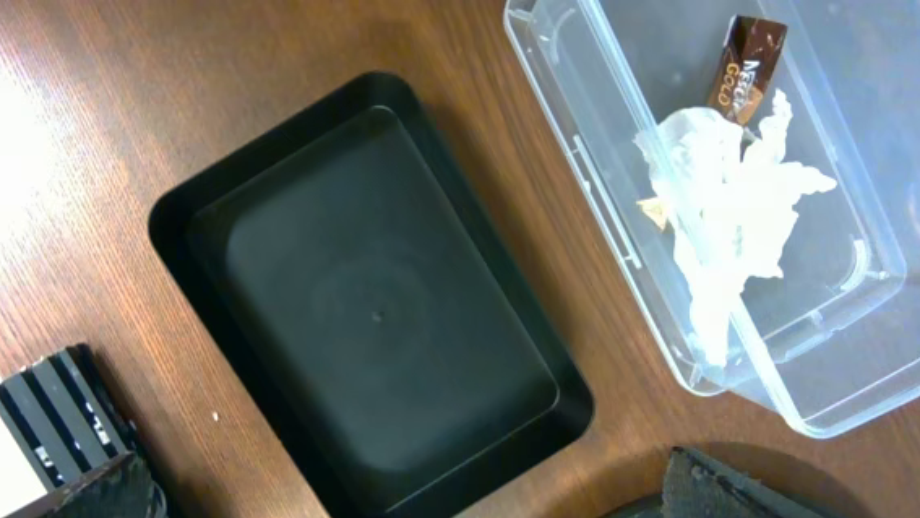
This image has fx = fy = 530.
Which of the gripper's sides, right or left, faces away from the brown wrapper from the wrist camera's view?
Left
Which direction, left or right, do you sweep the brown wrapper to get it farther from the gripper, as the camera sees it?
Right
